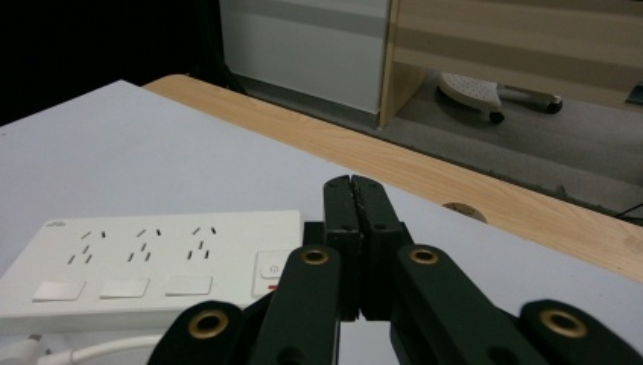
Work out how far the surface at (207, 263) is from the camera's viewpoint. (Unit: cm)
roughly 23.9 centimeters
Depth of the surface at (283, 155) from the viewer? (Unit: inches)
roughly 14.8 inches
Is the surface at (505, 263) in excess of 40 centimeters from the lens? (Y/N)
N
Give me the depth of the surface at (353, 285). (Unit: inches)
roughly 3.2 inches
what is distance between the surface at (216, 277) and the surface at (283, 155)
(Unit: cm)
roughly 17.8 centimeters
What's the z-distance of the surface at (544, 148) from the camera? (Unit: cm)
roughly 143.5 centimeters
